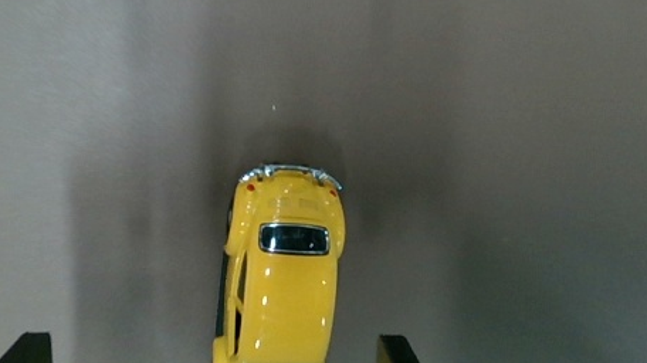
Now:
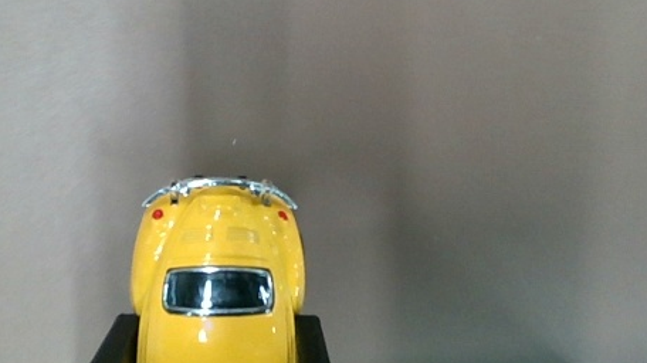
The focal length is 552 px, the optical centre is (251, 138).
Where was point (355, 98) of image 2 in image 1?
[416, 74]
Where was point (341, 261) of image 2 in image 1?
[388, 266]
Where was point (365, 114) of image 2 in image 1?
[427, 93]
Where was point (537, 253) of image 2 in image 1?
[621, 270]
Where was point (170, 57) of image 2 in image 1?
[200, 13]
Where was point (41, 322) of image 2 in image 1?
[36, 316]
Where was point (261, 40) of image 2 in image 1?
out of view
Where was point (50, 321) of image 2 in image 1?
[46, 315]
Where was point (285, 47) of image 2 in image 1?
[336, 8]
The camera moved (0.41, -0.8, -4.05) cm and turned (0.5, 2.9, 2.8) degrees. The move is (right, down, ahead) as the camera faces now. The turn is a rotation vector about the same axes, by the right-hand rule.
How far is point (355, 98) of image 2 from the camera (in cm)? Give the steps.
In image 1: (416, 74)
Lens distortion: small
Corrected for the turn = (416, 74) rotated by (-0.5, -2.9, -2.8) degrees = (383, 73)
Shift in x = 383 − 355 = 28 px
Pixels from centre = 383 − 251 = 132 px
Depth = (focal length × move right − pixels from centre × move ahead) ÷ shift = (552 × 0.41 − 132 × (-4.05)) ÷ 28 = (226.32 − (-534.6)) ÷ 28 = 760.92 ÷ 28 = 27.2 cm
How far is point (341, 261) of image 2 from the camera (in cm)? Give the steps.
In image 1: (388, 266)
Lens distortion: small
Corrected for the turn = (388, 266) rotated by (-0.5, -2.9, -2.8) degrees = (365, 263)
Shift in x = 365 − 341 = 24 px
Pixels from centre = 365 − 251 = 114 px
Depth = (focal length × move right − pixels from centre × move ahead) ÷ shift = (552 × 0.41 − 114 × (-4.05)) ÷ 24 = (226.32 − (-461.7)) ÷ 24 = 688.02 ÷ 24 = 28.7 cm
